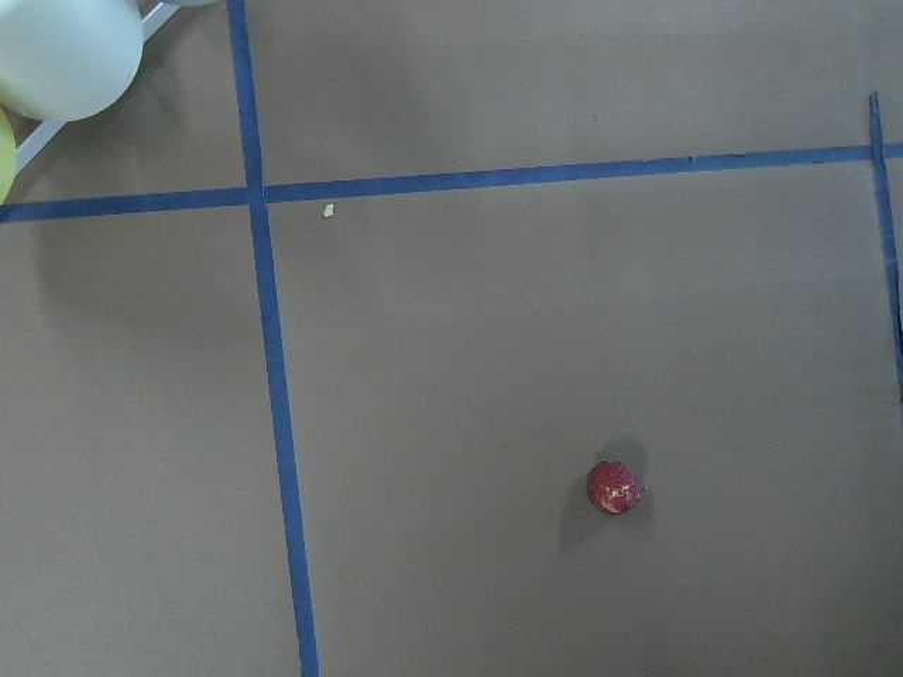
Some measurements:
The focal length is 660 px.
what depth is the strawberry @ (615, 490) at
~14.6 inches.
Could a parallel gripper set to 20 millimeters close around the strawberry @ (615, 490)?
No.
